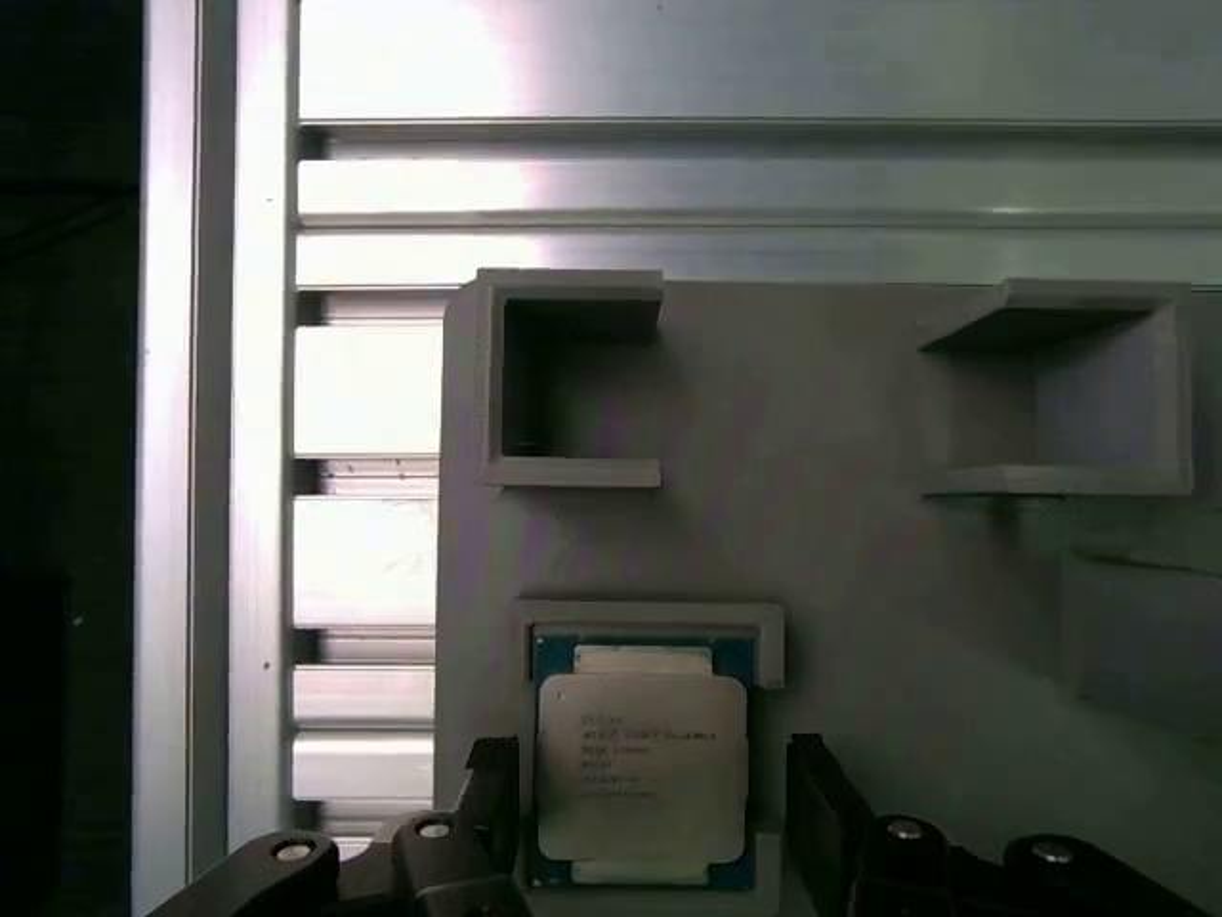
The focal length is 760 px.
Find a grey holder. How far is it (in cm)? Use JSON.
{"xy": [1062, 373], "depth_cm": 16.0}
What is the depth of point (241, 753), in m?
0.18
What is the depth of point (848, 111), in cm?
18.1
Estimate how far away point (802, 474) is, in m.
0.17
